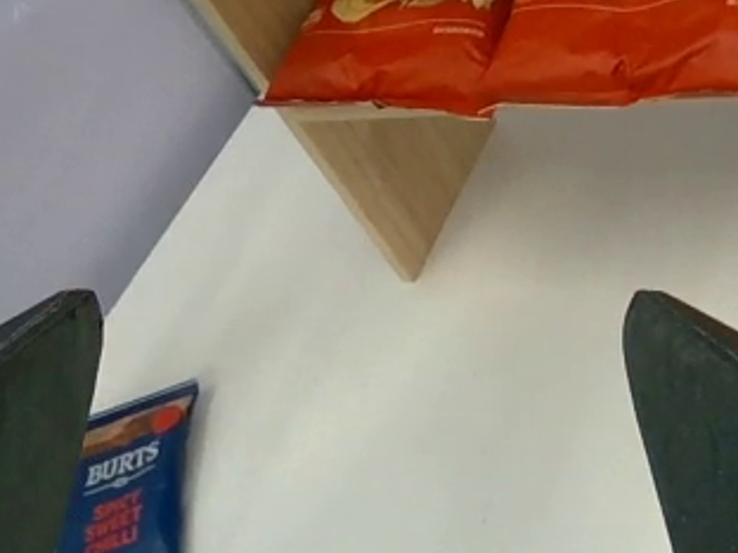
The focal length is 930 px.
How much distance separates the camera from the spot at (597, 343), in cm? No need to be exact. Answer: 68
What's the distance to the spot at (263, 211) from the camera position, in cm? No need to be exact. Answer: 99
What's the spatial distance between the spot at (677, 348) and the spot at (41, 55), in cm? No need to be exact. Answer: 96
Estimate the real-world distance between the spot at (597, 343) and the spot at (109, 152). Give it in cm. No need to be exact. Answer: 62
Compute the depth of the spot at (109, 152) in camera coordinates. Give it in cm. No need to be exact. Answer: 105
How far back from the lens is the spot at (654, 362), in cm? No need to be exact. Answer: 14
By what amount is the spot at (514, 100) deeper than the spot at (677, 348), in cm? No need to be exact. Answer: 40
